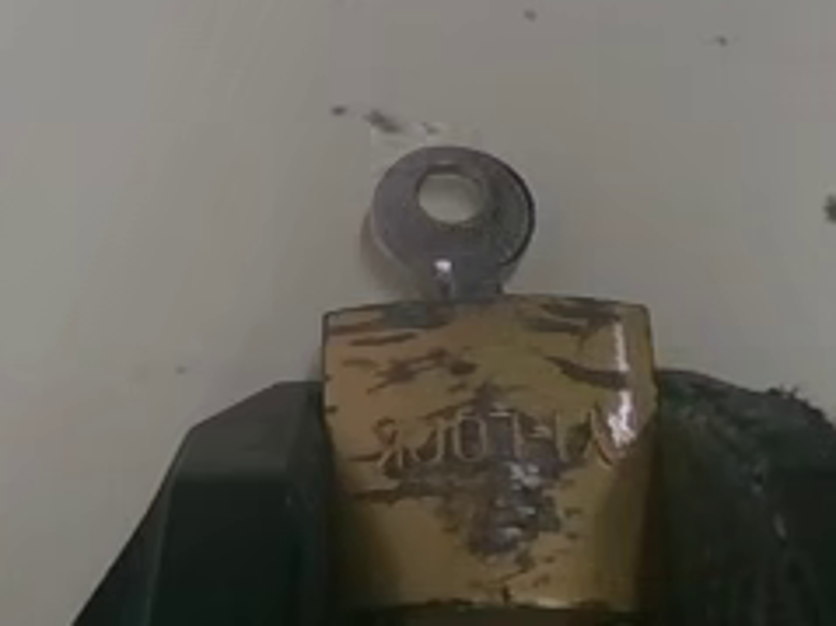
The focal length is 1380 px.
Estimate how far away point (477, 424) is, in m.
0.092
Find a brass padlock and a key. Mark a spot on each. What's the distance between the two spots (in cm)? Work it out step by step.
Brass padlock: at (487, 445), depth ≈ 9.2 cm
Key: at (449, 215), depth ≈ 11.2 cm
Difference across the image ≈ 1.7 cm
Depth difference = 11.2 - 9.2 = 2.0 cm
Total distance = sqrt(difference across the image^2 + depth difference^2) = sqrt(1.7^2 + 2.0^2) = 2.6 cm
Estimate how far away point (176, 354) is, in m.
0.110
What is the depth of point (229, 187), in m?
0.116
